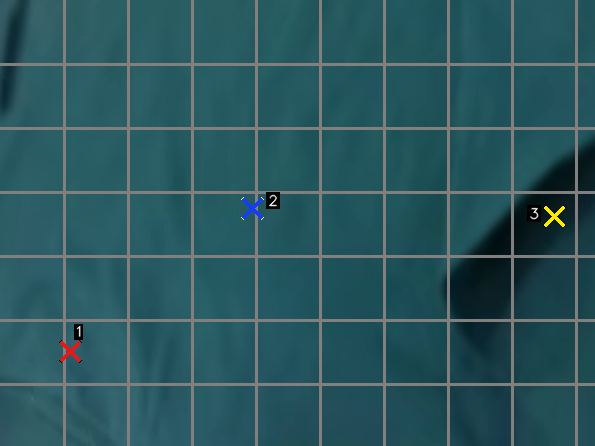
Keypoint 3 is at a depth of 25.4cm.
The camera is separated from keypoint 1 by 37.0cm.
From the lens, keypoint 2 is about 33.0cm away.
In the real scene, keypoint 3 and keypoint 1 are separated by 19.4cm, point to point.
